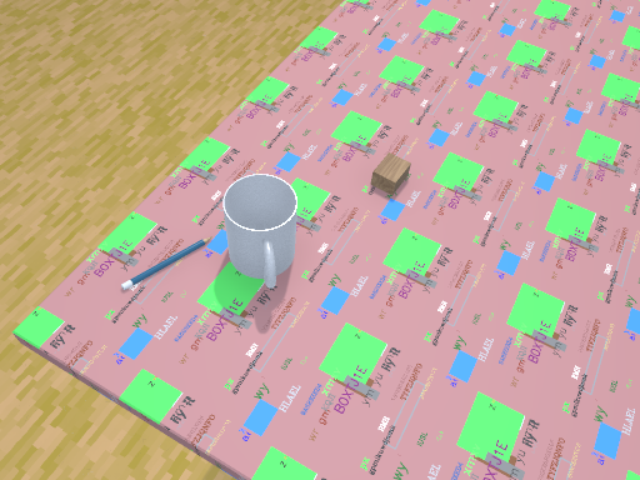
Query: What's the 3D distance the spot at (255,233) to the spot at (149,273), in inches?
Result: 5.8
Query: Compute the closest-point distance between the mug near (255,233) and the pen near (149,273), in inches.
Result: 0.9
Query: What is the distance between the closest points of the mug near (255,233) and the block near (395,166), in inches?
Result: 5.4
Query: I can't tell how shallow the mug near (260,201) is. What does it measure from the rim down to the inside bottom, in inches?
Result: 3.4
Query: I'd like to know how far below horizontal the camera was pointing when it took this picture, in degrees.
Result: 54
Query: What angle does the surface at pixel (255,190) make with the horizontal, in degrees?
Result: 90
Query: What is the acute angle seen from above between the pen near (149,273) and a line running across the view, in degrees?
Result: 39
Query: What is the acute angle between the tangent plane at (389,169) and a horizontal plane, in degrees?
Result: 0
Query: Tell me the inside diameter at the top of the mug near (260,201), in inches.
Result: 3.0
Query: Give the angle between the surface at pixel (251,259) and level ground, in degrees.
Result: 90
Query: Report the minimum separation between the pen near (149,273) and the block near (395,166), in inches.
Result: 8.6
